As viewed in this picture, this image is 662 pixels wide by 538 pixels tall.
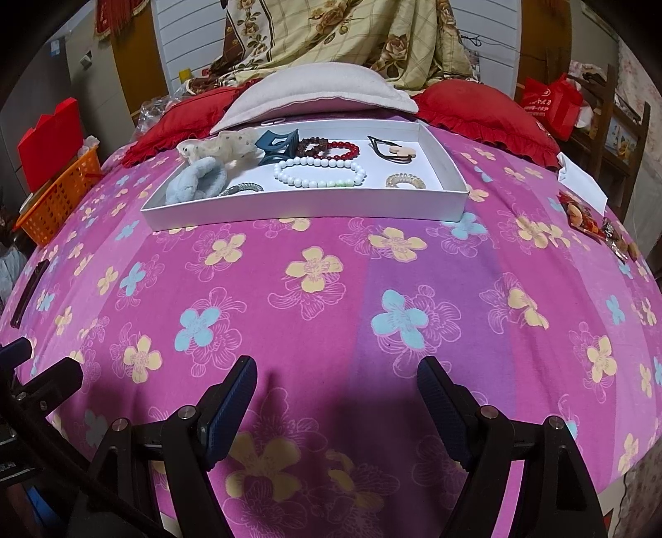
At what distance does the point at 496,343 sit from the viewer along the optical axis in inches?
5.43

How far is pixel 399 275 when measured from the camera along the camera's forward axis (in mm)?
175

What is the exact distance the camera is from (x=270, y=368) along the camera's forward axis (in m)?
0.142

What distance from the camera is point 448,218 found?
0.207m

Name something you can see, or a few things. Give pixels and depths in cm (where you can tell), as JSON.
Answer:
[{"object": "pink flowered bed", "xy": [331, 298], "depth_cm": 16.8}, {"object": "silvery band", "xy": [242, 188]}, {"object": "red bead bracelet", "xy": [333, 150]}, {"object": "pillows", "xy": [315, 95], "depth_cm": 37.9}, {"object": "white bead bracelet", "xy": [320, 174]}, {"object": "clear coil tie", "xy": [406, 181]}]

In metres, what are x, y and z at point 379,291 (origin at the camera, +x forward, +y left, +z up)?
(0.168, -0.030, 0.001)

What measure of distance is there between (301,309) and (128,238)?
0.865ft

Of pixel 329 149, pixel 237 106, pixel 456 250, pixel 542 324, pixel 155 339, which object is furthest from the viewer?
pixel 237 106

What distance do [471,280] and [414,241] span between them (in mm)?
55

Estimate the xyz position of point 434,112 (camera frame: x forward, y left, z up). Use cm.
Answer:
(39.0, -20.4, 36.5)

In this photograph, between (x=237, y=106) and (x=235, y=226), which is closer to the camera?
(x=235, y=226)

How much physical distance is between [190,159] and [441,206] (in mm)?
296

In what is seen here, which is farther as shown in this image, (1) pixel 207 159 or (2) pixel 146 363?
(1) pixel 207 159

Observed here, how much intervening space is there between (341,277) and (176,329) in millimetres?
128

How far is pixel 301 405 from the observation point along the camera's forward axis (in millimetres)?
128

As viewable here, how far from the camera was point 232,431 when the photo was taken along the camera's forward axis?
7.5 centimetres

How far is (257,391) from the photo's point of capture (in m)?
0.133

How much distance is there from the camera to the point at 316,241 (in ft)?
0.664
